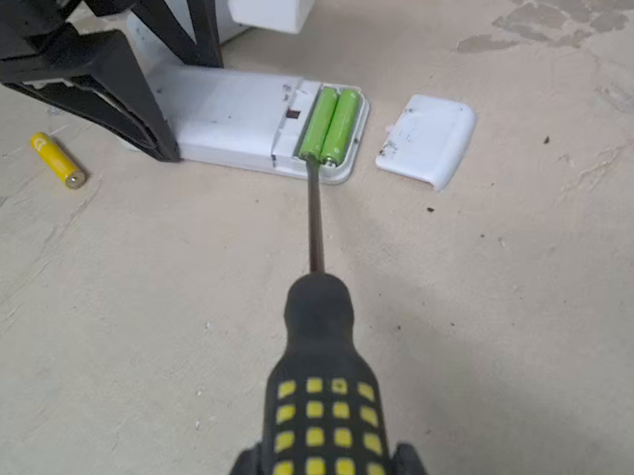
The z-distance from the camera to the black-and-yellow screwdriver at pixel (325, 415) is 0.082 meters.
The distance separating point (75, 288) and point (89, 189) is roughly 0.054 meters.
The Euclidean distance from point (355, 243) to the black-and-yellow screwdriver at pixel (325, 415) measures 0.135 meters.
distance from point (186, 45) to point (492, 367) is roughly 0.216 meters
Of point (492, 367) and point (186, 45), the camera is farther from point (186, 45).
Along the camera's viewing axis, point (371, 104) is 0.252 meters out.
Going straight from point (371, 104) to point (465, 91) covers 0.049 meters.
